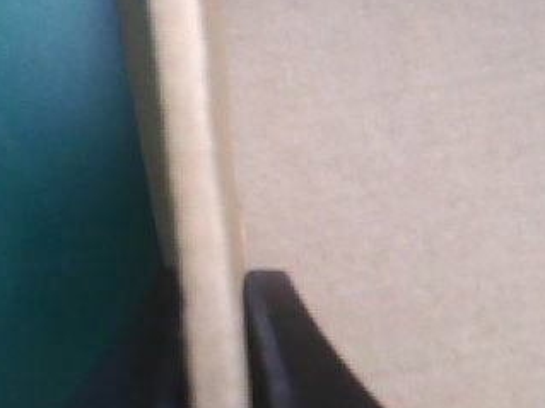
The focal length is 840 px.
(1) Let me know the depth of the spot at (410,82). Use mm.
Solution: about 168 millimeters
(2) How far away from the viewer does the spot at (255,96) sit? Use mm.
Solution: about 164 millimeters
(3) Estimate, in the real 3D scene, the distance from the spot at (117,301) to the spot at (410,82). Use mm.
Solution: about 73 millimeters
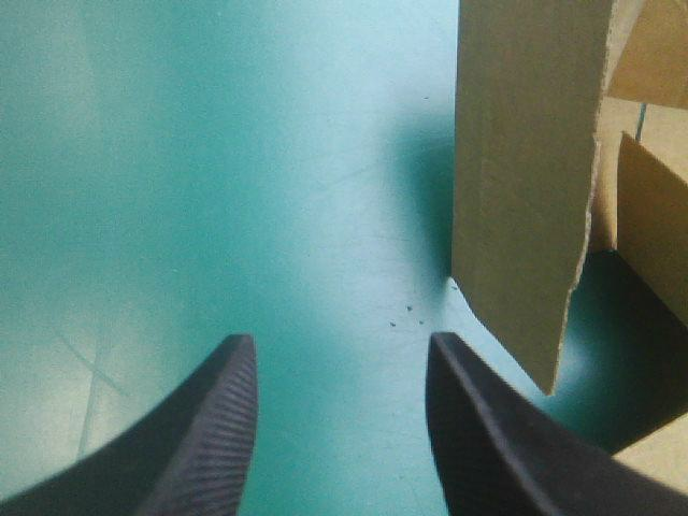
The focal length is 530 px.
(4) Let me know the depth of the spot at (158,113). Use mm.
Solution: about 301 millimeters
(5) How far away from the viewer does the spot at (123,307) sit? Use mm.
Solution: about 284 millimeters
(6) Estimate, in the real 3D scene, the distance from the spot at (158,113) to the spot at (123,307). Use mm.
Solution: about 109 millimeters
